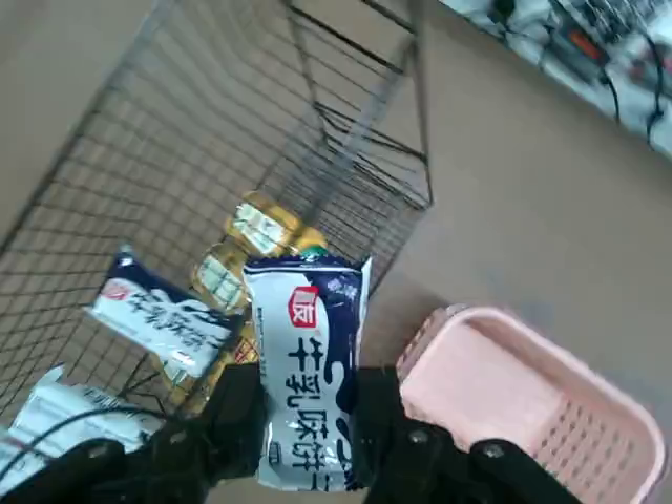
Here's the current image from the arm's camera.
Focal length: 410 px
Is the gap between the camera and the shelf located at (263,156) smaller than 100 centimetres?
yes
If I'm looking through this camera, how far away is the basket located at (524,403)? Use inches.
23.7
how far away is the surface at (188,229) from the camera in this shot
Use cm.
62.1
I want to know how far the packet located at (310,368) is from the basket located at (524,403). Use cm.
59.2
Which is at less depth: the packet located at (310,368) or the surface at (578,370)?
packet located at (310,368)
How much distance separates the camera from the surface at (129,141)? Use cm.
62.5
